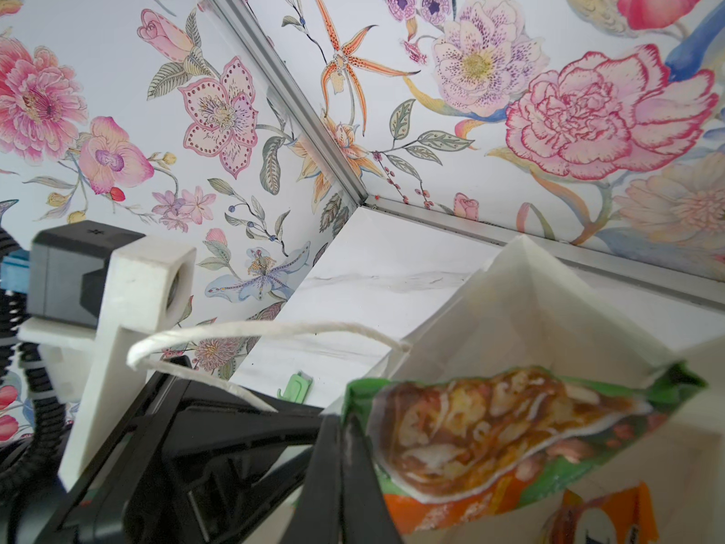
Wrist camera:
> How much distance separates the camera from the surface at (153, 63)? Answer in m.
0.416 m
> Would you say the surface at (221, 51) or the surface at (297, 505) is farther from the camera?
The surface at (221, 51)
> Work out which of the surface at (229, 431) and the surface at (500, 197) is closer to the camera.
The surface at (229, 431)
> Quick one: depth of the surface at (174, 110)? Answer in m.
0.452 m
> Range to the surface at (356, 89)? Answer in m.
0.456 m
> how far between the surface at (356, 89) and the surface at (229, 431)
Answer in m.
0.463 m
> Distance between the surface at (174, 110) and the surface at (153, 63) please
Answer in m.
0.062 m
